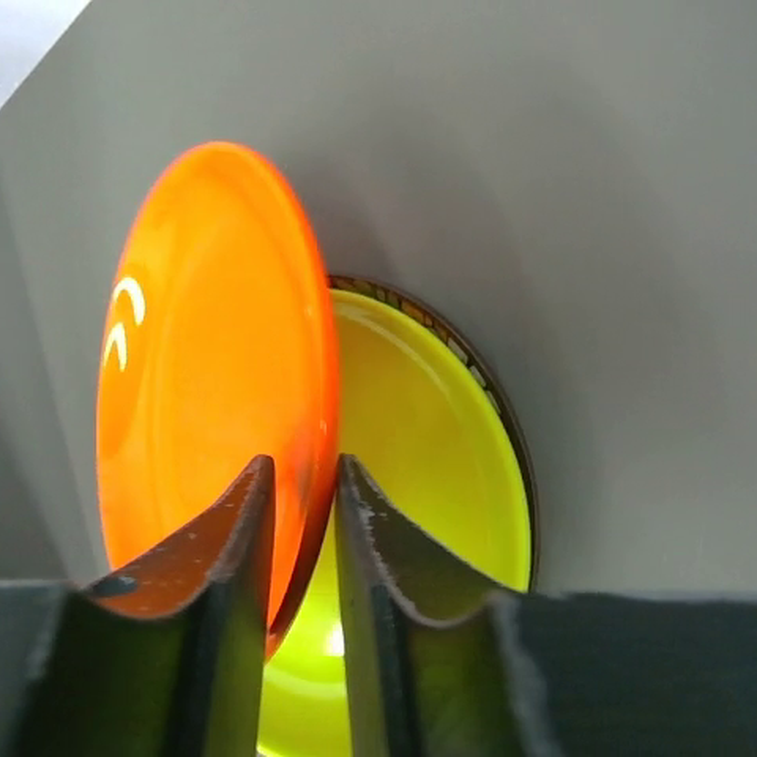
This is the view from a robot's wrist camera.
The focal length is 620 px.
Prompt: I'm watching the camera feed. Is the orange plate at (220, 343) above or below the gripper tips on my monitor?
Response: above

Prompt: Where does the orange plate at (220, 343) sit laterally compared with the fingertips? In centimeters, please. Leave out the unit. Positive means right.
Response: -2.7

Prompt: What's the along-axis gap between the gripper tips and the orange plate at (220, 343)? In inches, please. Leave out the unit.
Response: 2.1

